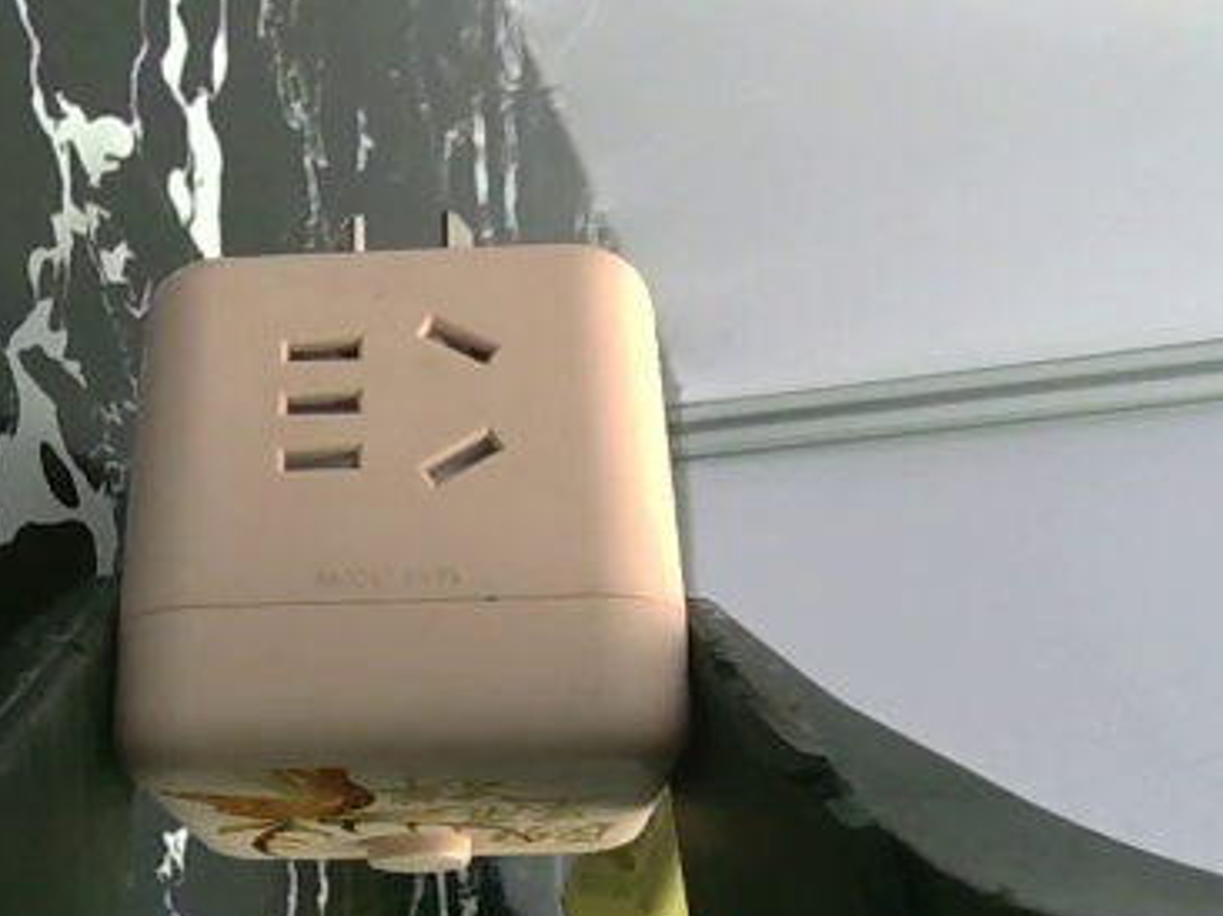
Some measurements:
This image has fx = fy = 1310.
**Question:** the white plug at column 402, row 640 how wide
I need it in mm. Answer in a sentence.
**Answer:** The breadth of the white plug at column 402, row 640 is about 55 mm.

